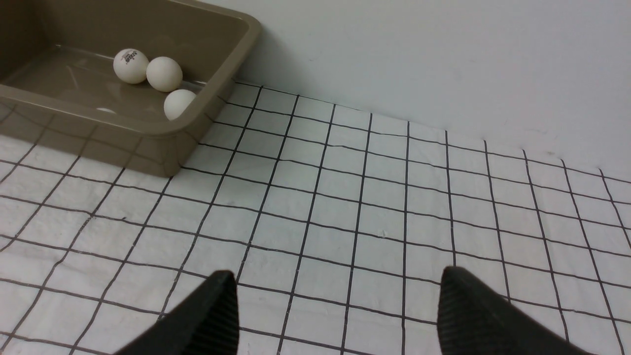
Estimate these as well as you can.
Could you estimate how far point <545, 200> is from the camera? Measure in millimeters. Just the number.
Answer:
500
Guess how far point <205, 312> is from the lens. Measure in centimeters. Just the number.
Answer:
9.1
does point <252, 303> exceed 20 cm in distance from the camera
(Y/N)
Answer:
Y
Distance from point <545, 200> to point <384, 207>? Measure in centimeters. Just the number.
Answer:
18.9
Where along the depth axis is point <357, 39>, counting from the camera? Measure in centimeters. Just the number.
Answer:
50.7
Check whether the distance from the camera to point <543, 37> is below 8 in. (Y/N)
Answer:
N
